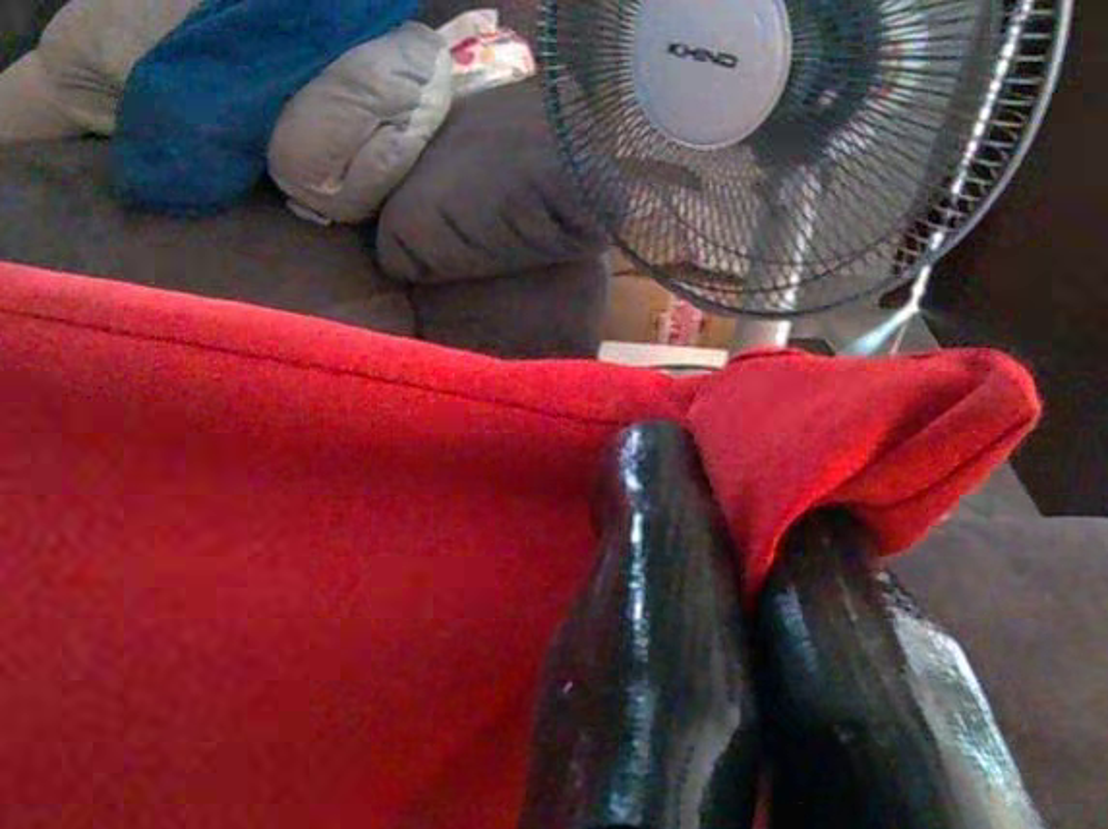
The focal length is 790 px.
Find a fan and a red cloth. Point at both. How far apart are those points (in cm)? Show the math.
Fan: at (784, 155), depth ≈ 49.8 cm
Red cloth: at (298, 540), depth ≈ 10.3 cm
Difference in the image plane ≈ 25.1 cm
Depth difference = 49.8 - 10.3 = 39.5 cm
Total distance = √(difference in the image plane² + depth difference²) = √(25.1² + 39.5²) = 46.8 cm
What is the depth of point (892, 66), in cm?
45.9
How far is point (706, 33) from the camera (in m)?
0.428
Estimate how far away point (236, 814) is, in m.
0.097
